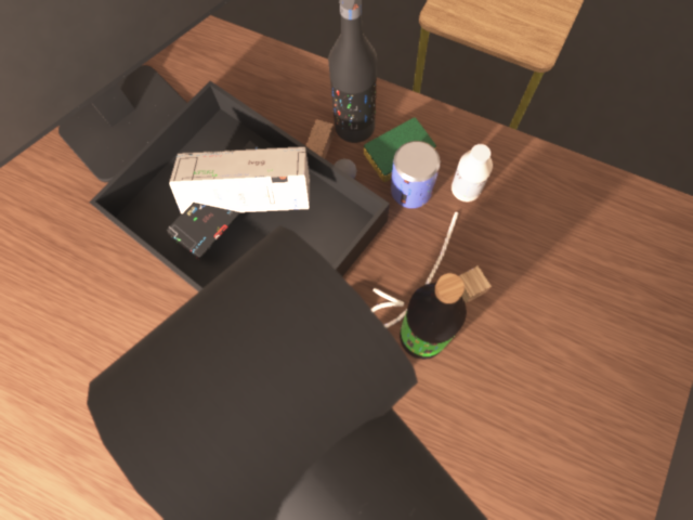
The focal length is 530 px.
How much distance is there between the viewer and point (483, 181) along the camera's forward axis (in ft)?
2.899

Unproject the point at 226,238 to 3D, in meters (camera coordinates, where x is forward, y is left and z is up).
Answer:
(0.939, 0.210, 0.037)

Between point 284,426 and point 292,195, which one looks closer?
point 284,426

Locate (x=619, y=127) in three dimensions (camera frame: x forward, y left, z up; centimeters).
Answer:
(203.6, -104.2, 50.5)

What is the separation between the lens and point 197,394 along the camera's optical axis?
0.214m

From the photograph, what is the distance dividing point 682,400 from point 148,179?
965 millimetres

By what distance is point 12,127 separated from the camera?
84.9 centimetres

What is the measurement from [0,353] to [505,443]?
0.832 metres

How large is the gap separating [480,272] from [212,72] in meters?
0.648

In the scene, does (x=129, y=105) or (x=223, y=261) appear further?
(x=129, y=105)

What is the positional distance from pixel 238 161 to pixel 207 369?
682mm

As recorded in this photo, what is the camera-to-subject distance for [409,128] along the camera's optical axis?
0.964 metres

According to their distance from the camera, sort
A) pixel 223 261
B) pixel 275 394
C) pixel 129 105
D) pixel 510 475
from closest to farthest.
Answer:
1. pixel 275 394
2. pixel 510 475
3. pixel 223 261
4. pixel 129 105

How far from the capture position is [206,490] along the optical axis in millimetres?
209

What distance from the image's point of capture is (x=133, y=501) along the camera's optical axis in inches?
31.94

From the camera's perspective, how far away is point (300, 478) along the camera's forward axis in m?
0.231

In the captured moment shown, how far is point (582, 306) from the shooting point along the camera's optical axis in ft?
2.897

